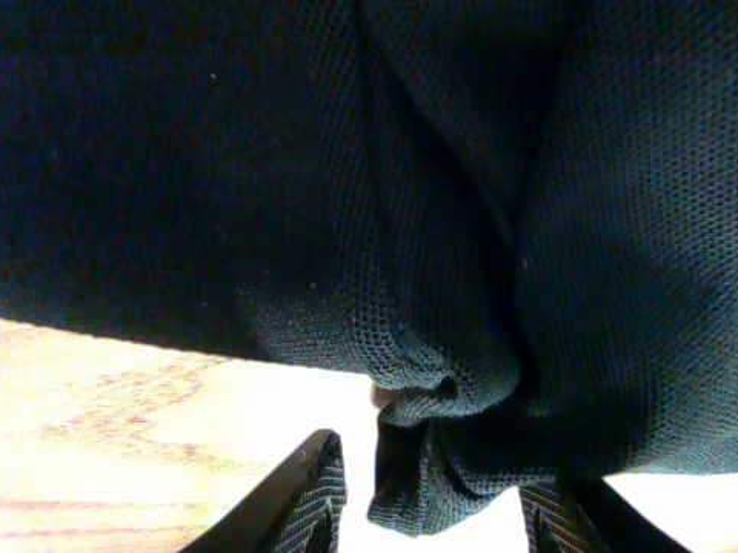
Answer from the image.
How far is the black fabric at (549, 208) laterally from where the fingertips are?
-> right: 0.6 in
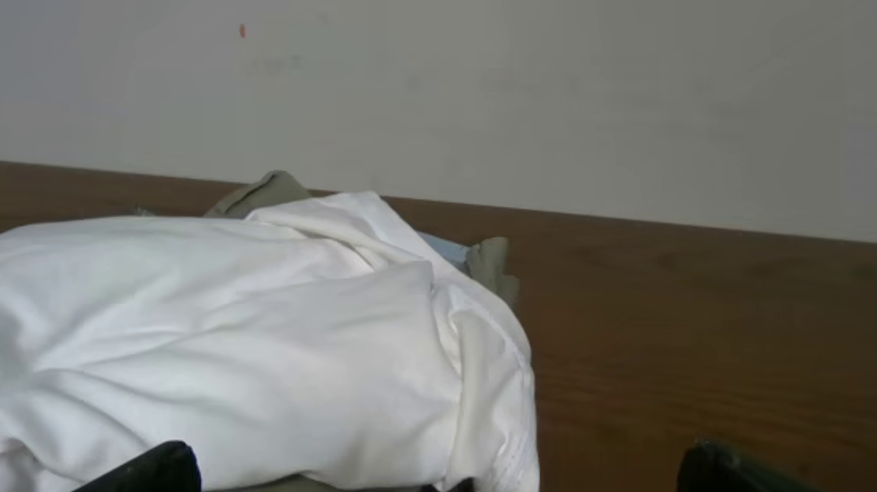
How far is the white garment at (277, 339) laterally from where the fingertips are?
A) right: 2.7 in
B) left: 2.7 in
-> B
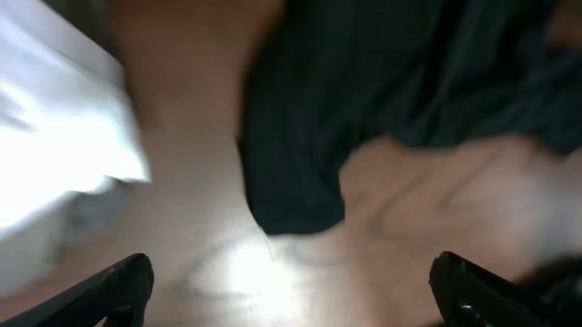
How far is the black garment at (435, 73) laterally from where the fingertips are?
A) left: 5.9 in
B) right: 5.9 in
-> B
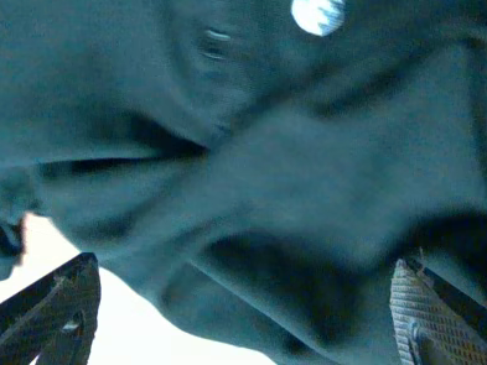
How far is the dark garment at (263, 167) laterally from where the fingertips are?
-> right: 0.3 in
